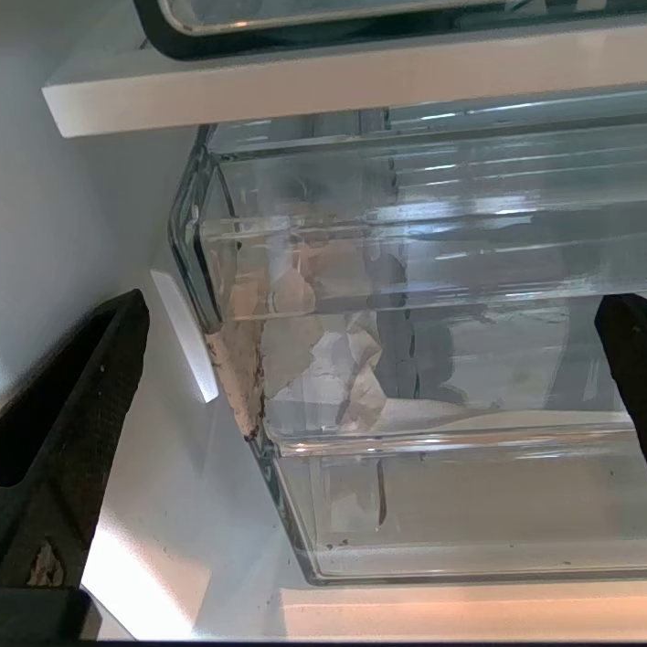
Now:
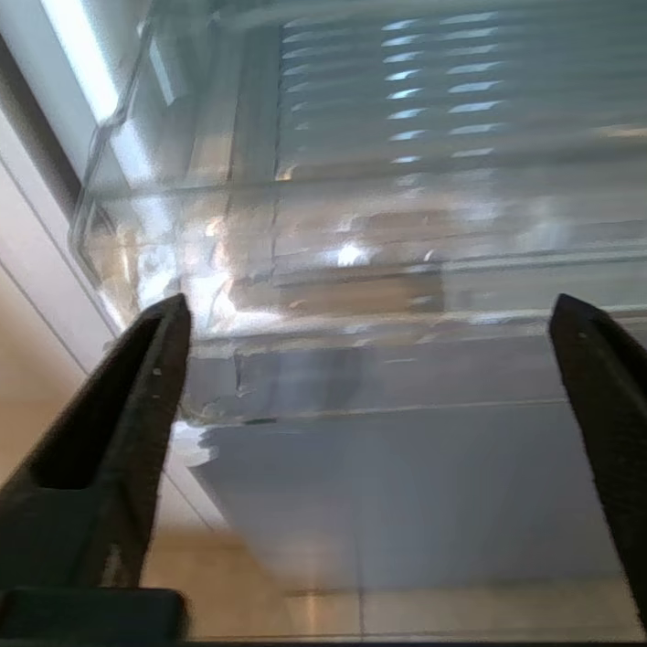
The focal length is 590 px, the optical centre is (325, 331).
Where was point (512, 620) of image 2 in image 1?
out of view
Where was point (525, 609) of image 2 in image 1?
out of view
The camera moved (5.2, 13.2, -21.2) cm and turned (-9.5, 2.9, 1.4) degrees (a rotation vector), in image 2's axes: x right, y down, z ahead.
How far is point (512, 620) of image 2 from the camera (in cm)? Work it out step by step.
In image 1: out of view, so can't triangulate
Depth ~ 97.7 cm
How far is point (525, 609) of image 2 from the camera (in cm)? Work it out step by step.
In image 1: out of view, so can't triangulate
Depth ~ 97.1 cm
